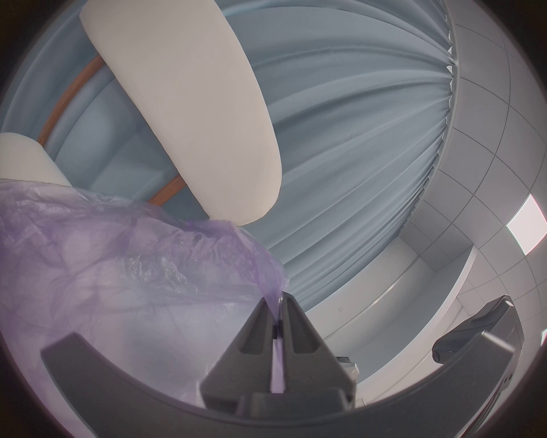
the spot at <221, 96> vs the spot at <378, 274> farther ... the spot at <378, 274>
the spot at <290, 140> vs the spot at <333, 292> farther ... the spot at <333, 292>
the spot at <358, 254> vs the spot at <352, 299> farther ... the spot at <352, 299>
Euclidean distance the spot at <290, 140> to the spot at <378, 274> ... 2.8 m
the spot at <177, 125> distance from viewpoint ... 0.2 m
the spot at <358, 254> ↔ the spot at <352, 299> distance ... 1.5 m
